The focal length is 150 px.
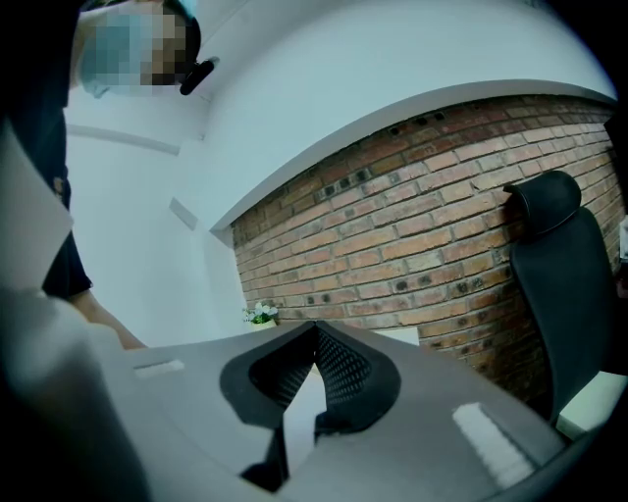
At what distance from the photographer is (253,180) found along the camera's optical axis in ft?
1.88

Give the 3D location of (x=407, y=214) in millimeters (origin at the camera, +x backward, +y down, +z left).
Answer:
(-425, -107, -294)

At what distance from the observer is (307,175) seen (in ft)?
2.00

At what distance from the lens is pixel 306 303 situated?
627 millimetres

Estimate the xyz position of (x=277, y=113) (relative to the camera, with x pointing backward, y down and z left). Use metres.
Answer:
(-0.505, -0.586, 0.167)

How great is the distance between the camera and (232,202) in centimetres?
65.8

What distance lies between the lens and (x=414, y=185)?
409mm

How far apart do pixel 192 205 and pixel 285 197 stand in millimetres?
633

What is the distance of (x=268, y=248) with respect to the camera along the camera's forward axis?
0.74 m

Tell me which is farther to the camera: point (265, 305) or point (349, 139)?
point (265, 305)

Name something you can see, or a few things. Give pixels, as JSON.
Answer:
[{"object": "black office chair", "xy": [568, 285]}]

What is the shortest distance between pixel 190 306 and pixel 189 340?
190 mm

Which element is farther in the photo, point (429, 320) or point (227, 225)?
point (227, 225)

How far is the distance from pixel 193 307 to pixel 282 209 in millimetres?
728

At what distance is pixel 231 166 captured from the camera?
0.67 meters

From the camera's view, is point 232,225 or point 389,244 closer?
point 389,244

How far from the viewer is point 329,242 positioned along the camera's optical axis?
0.57 metres

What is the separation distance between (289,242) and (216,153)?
2.656 ft
